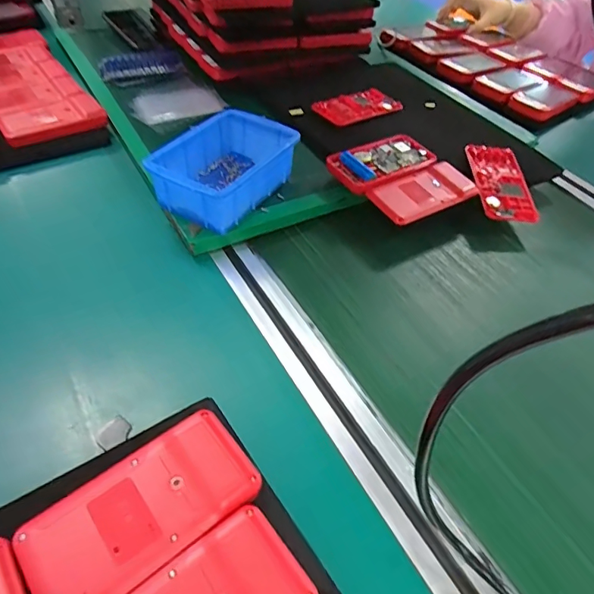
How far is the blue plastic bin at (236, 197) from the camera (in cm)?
50.2
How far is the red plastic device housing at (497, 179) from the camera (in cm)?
54.8
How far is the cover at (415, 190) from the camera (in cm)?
51.6
